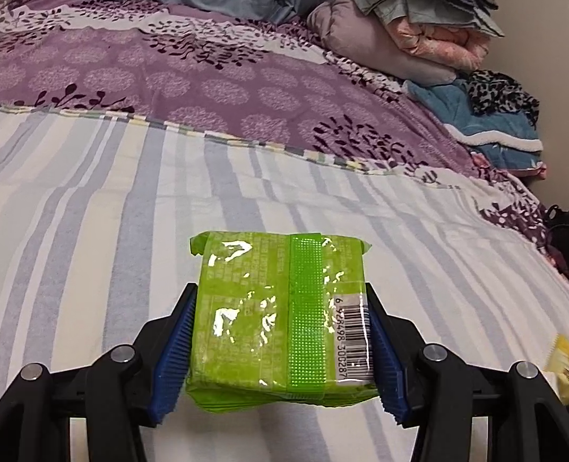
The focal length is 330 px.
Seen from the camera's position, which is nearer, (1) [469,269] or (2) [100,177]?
(2) [100,177]

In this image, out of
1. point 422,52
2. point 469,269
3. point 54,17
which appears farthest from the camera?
point 422,52

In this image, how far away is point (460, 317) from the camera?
10.60 inches

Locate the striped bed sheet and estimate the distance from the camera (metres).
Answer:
[14,232], 0.186 metres

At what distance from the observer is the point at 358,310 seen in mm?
99

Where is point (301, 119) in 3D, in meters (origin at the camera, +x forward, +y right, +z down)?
(0.612, 0.033, -0.218)

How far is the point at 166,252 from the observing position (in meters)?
0.230

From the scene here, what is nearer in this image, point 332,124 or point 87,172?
point 87,172

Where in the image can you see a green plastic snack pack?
(279, 316)

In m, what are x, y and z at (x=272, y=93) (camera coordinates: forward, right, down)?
(0.643, -0.025, -0.288)

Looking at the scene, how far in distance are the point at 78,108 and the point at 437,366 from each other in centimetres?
53.0

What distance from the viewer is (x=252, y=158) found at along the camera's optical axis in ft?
1.477

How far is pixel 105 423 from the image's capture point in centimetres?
5.2

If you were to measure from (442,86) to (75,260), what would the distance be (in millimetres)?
1297

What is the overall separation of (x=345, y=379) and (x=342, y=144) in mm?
561

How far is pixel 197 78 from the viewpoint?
580 millimetres

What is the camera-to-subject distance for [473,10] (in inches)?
32.76

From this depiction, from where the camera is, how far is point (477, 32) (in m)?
0.927

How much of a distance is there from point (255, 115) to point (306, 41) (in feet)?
2.150
